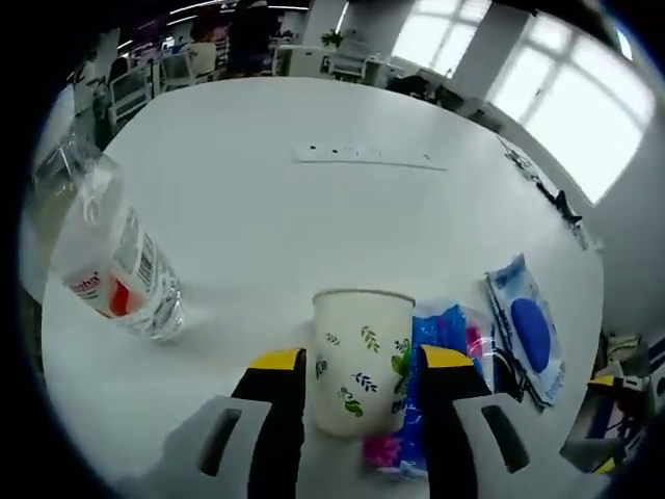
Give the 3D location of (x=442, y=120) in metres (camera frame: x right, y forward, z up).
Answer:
(0.328, 0.662, 0.510)

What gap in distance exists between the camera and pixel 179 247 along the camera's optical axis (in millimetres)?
159

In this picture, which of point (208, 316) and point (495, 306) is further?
point (495, 306)

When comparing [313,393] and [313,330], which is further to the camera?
[313,330]

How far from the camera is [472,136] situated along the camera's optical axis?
0.678 metres

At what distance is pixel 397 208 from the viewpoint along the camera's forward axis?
267 mm

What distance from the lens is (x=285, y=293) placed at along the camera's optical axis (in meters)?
0.170

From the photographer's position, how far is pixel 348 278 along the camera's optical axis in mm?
194

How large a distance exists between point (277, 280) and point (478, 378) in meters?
0.158

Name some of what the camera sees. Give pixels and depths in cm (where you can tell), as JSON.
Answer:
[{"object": "white power strip", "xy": [366, 156], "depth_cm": 32.0}, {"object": "round white table", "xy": [312, 218], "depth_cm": 22.0}, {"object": "wipes pack", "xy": [528, 331], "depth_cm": 20.1}, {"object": "white paper cup", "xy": [362, 359], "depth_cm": 9.8}, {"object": "black cable coil", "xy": [506, 366]}, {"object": "tilted water bottle", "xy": [104, 260]}]

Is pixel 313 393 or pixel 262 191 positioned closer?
pixel 313 393

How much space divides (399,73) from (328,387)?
131.96 inches

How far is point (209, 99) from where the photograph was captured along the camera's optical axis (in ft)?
1.153

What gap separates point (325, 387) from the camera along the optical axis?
99 millimetres

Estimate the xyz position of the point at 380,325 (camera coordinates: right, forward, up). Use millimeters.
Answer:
(13, 106, -34)

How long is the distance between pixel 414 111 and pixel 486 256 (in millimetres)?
582

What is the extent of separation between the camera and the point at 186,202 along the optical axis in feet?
0.613

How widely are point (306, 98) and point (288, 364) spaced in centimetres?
56.3
